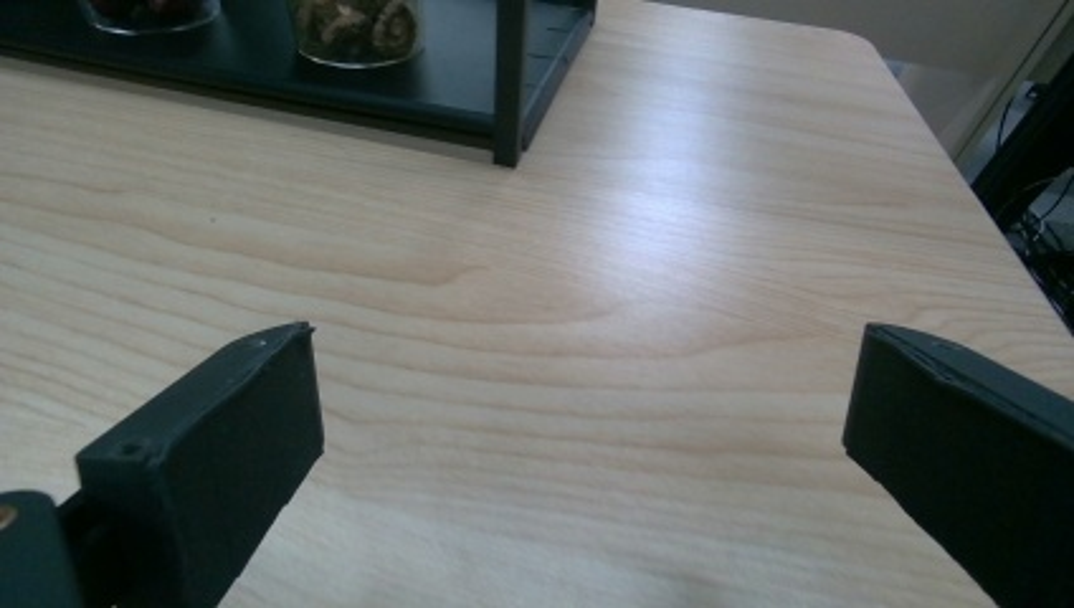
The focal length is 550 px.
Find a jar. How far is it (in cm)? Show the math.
Pixel: (353, 31)
Opposite edges: (295, 34), (421, 34)
Span in the image = 421 − 295 = 126 px
True span ≈ 6.1 cm
Depth = focal length × true span / span in the image = 550 × 6.1 / 126 = 26.6 cm
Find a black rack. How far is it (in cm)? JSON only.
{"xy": [467, 95], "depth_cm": 25.2}
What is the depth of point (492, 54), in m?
0.29
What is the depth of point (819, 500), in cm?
13.3
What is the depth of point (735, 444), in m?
0.14
